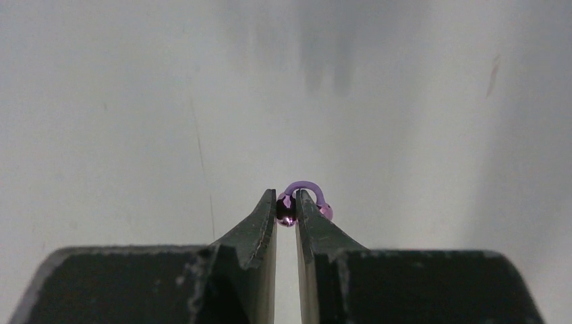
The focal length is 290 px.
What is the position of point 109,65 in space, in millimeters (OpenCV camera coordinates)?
(-126, -69, 203)

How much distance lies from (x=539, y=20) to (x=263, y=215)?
20.8 centimetres

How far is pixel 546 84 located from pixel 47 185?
1.214 ft

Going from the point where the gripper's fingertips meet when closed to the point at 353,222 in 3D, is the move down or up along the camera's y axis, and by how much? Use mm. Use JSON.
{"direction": "down", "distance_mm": 28}

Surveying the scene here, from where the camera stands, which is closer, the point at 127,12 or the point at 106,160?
the point at 127,12

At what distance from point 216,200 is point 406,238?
14.9 centimetres

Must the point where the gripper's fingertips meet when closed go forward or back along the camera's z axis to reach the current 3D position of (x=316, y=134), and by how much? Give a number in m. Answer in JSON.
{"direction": "forward", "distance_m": 0.056}

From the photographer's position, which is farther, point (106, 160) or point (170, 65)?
point (106, 160)

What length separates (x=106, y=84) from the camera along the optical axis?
20.6 cm

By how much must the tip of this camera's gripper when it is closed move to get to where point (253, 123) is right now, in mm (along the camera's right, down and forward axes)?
(-24, -46, 57)

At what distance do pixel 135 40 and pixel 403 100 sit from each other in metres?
0.187

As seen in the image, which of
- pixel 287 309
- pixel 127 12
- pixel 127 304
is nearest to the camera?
pixel 127 304

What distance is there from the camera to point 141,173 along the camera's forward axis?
223 mm

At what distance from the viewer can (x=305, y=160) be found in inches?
8.30

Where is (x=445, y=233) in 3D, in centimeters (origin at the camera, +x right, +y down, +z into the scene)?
(11.9, 5.3, 21.8)

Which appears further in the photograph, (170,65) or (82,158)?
(82,158)

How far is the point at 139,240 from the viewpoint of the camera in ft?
0.783

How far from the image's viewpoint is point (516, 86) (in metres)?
0.187

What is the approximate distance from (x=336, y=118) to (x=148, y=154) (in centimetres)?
14.2

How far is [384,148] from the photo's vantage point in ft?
0.670

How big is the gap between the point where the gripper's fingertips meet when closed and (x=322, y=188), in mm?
71

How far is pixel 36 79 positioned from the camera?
0.685 ft

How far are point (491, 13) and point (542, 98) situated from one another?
0.214 feet

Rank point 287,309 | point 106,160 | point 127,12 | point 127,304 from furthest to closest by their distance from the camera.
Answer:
point 287,309
point 106,160
point 127,12
point 127,304

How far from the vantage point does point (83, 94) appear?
20.9 centimetres

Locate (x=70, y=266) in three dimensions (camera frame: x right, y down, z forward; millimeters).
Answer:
(-25, 12, 33)

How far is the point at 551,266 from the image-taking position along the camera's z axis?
0.718ft
